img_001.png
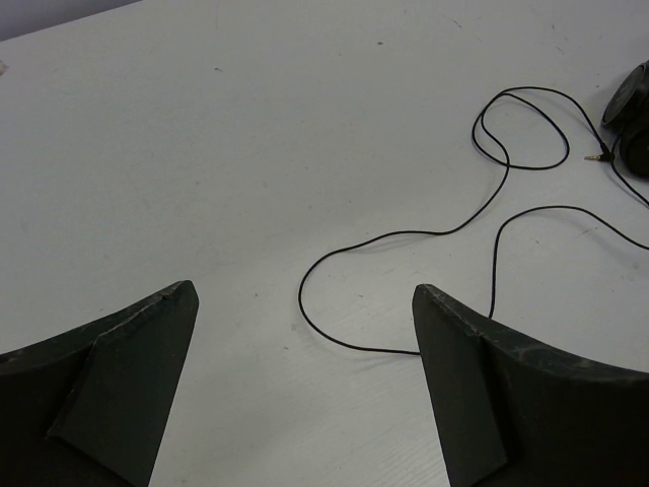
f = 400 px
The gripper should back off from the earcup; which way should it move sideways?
Left
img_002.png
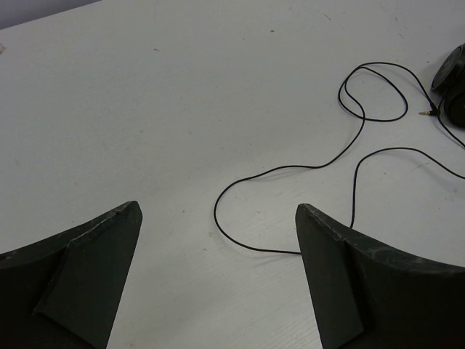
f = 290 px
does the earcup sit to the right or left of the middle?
Right
